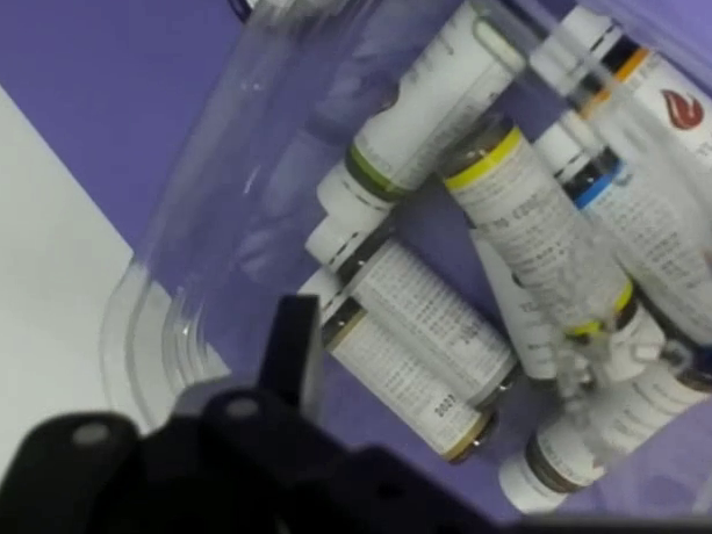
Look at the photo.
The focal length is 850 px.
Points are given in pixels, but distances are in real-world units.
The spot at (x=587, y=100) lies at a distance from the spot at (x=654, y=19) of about 2.9 cm.
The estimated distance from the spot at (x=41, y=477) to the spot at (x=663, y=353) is 18.1 cm.
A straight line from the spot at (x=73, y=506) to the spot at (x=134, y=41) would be 23.1 cm long.
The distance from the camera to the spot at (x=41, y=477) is 10.2 cm.
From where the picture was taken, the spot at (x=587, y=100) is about 22.3 cm away.
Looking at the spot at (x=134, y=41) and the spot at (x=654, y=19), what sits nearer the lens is the spot at (x=654, y=19).
